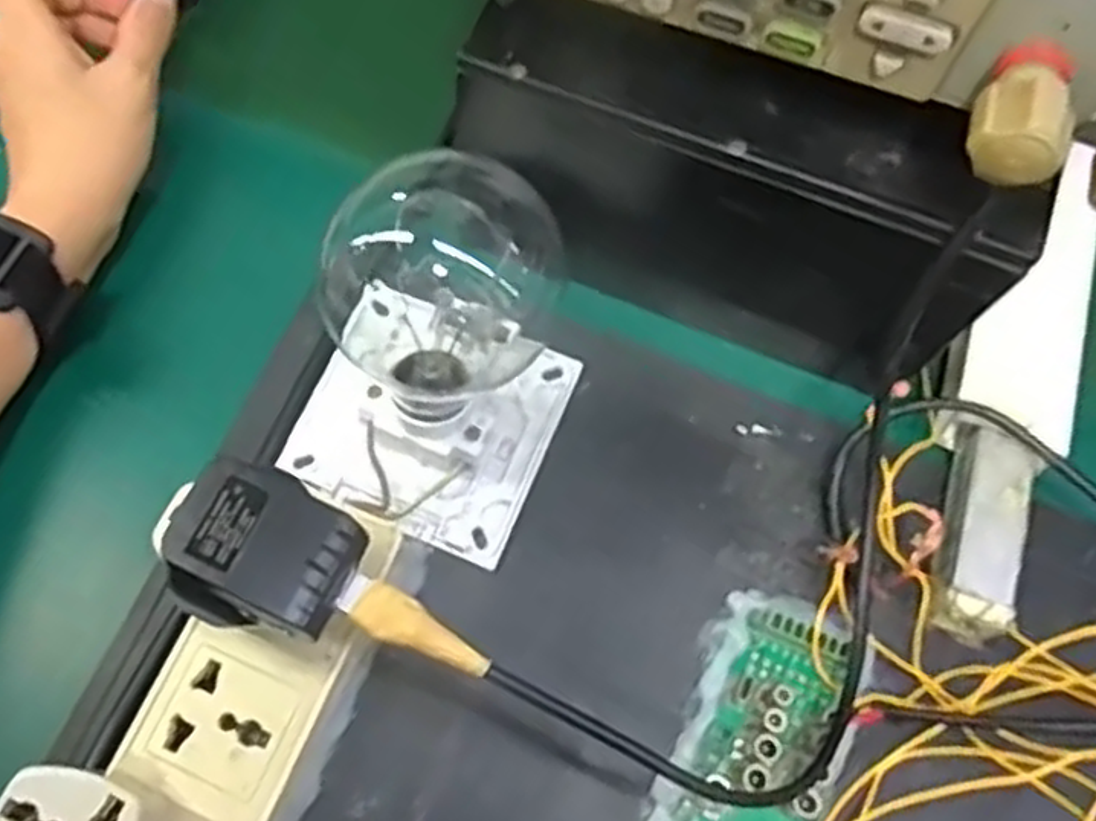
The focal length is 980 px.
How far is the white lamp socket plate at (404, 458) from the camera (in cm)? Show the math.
Edge pixels: (318, 376), (539, 472)
Physical size: about 8.7 cm
Size in the image = sqrt((539 - 318)^2 + (472 - 376)^2) = 241 px
Depth = focal length * physical size / size in the image = 980 * 8.7 / 241 = 35.4 cm
